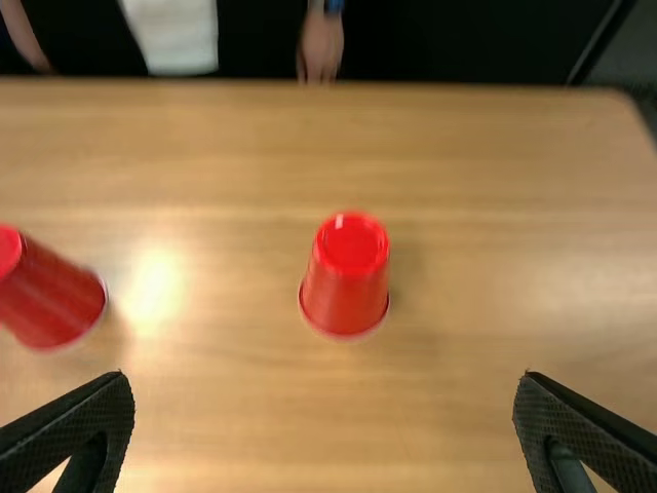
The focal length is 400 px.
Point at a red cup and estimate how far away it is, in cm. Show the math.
Location: (343, 293)
Opposite edges: (306, 274), (387, 274)
Apparent size = 387 - 306 = 81 px
Physical size: about 7.1 cm
Depth = focal length * physical size / apparent size = 400 * 7.1 / 81 = 35.1 cm
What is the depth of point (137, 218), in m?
0.470
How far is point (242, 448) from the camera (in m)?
0.353
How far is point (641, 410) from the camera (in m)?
0.372
